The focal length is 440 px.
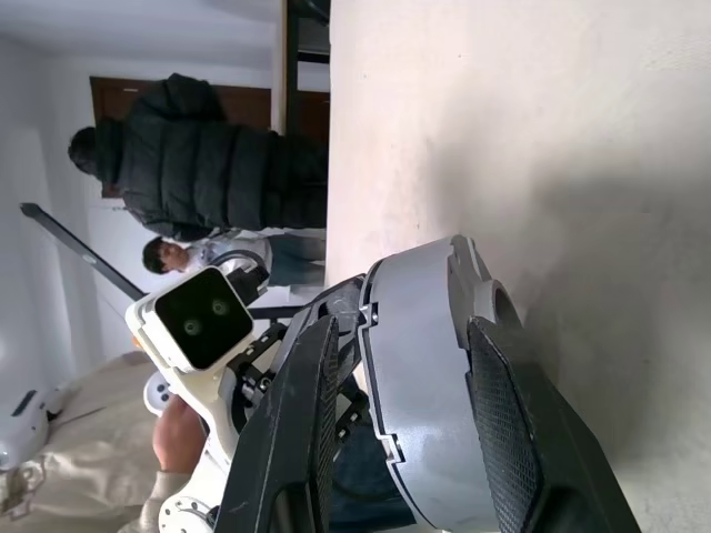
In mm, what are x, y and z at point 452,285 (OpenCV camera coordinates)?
(26, 5, 109)

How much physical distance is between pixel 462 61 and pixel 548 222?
0.396 feet

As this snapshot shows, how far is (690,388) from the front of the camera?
0.112m

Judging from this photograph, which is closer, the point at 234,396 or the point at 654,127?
the point at 654,127

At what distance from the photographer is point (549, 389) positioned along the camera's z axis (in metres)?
0.074

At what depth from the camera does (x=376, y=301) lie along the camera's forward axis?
117mm

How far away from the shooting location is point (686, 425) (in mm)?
112

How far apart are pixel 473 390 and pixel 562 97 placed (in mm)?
128

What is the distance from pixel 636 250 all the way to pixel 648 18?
0.069 m

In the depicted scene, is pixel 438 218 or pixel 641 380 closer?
pixel 641 380

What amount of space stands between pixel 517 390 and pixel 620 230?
0.088 m

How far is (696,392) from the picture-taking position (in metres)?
0.110

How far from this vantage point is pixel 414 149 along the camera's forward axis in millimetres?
304

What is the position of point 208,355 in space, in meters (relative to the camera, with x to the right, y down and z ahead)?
(-0.064, 0.041, 0.196)

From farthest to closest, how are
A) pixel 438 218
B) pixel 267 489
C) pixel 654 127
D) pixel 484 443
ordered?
pixel 438 218 → pixel 654 127 → pixel 484 443 → pixel 267 489

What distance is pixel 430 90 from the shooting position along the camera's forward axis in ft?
0.911

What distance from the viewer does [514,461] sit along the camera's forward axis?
0.234ft
